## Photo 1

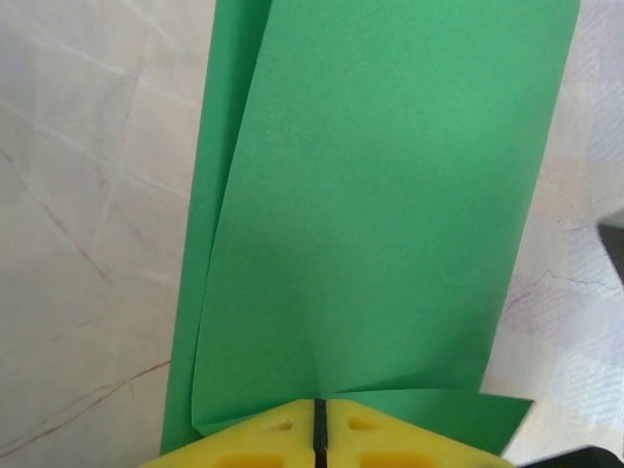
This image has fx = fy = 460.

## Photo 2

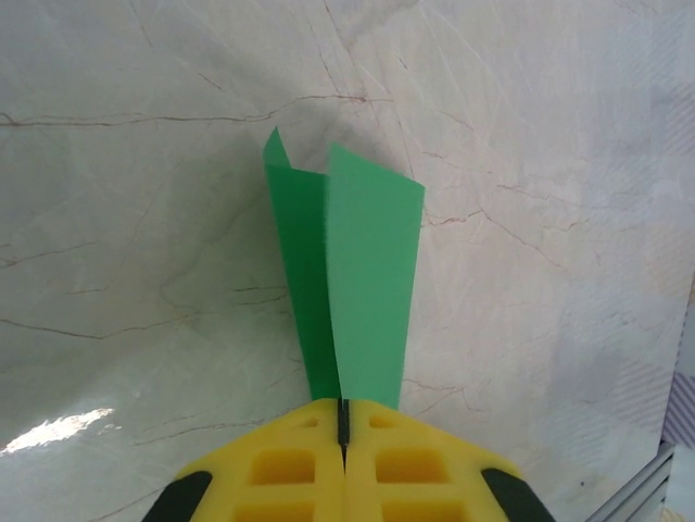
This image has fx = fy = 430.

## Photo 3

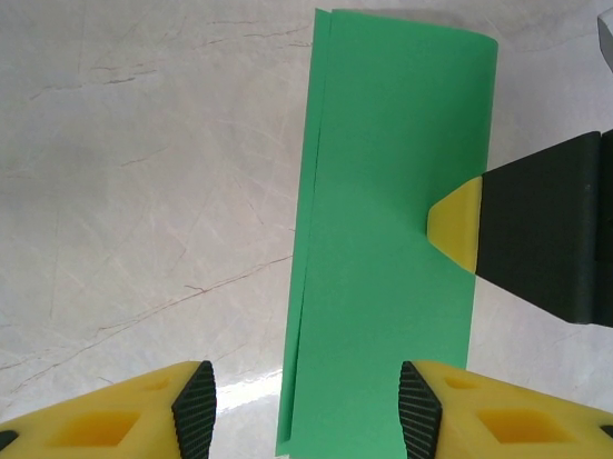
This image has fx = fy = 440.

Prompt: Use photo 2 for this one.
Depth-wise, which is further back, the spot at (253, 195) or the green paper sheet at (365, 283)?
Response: The green paper sheet at (365, 283)

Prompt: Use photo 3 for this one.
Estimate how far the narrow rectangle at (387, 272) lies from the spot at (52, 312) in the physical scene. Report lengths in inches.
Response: 5.3 inches

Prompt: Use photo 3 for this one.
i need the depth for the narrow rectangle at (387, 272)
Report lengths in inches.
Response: 7.9 inches

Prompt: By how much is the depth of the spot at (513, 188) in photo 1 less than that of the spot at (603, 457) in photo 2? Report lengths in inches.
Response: 9.2 inches

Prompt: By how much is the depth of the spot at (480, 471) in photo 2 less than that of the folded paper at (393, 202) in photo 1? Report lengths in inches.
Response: 1.4 inches

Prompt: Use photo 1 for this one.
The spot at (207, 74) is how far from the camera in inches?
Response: 2.6 inches

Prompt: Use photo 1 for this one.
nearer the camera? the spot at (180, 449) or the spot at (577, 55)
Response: The spot at (180, 449)

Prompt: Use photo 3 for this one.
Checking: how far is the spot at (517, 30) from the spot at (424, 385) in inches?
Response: 9.2 inches

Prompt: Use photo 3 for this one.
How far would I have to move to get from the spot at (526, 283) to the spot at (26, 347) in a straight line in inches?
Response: 6.4 inches

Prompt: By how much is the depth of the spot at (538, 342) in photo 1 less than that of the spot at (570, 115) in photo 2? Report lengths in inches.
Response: 2.6 inches

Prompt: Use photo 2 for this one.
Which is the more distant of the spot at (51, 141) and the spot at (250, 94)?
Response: The spot at (250, 94)

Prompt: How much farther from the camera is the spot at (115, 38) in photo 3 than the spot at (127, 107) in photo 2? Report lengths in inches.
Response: 1.7 inches

